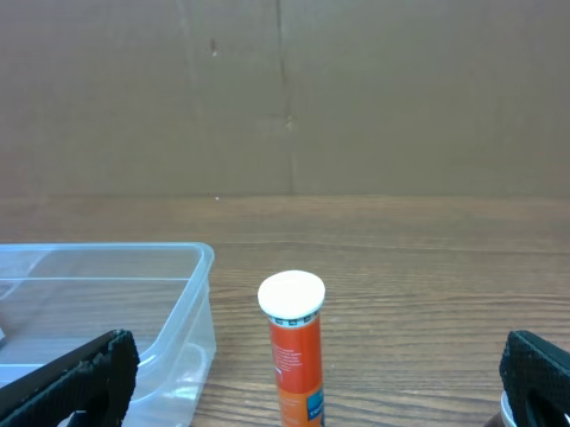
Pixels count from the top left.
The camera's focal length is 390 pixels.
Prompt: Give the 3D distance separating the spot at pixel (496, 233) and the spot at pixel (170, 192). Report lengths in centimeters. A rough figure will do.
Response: ~52 centimeters

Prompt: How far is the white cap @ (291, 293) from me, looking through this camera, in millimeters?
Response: ~197 millimeters

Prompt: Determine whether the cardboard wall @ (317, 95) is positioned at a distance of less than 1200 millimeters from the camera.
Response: yes

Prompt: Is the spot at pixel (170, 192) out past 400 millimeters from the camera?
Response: yes

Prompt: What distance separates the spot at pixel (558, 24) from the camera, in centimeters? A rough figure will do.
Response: ~47 centimeters

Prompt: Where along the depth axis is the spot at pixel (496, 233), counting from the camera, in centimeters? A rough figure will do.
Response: ~48 centimeters

